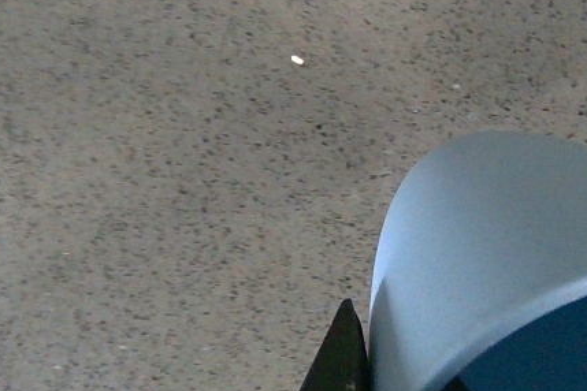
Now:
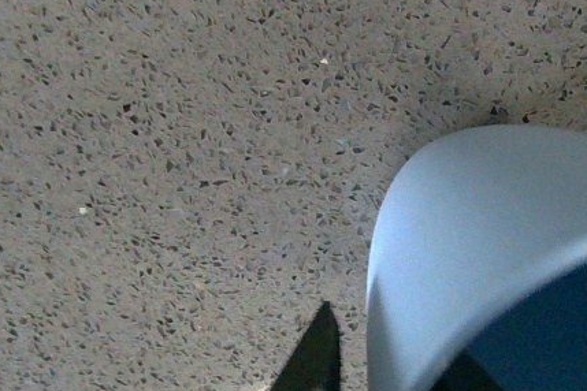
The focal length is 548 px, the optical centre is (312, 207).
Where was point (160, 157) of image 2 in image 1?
[342, 160]
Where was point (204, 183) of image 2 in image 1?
[373, 177]
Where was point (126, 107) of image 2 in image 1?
[318, 126]
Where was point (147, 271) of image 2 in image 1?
[332, 242]
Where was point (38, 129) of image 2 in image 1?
[258, 145]
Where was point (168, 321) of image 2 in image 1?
[348, 279]
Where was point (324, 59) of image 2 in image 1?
[456, 85]
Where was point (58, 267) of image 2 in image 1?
[269, 242]
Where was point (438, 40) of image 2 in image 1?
[537, 66]
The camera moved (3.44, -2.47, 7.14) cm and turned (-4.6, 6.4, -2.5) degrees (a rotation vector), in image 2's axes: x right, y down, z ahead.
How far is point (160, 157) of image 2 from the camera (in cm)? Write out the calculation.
In image 1: (342, 160)
Lens distortion: small
Without the rotation = (342, 160) rotated by (4.6, -6.4, 2.5) degrees = (284, 115)
Shift in x = 284 − 160 = 124 px
Pixels from centre = 284 − 312 = -28 px
Depth = (focal length × move right − pixels from centre × move ahead) ÷ shift = (548 × 3.44 − (-28) × 7.14) ÷ 124 = (1885.12 − (-199.92)) ÷ 124 = 2085.04 ÷ 124 = 16.8 cm
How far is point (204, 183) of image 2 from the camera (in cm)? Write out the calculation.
In image 1: (373, 177)
Lens distortion: small
Without the rotation = (373, 177) rotated by (4.6, -6.4, 2.5) degrees = (314, 134)
Shift in x = 314 − 204 = 110 px
Pixels from centre = 314 − 312 = 2 px
Depth = (focal length × move right − pixels from centre × move ahead) ÷ shift = (548 × 3.44 − 2 × 7.14) ÷ 110 = (1885.12 − 14.28) ÷ 110 = 1870.84 ÷ 110 = 17.0 cm
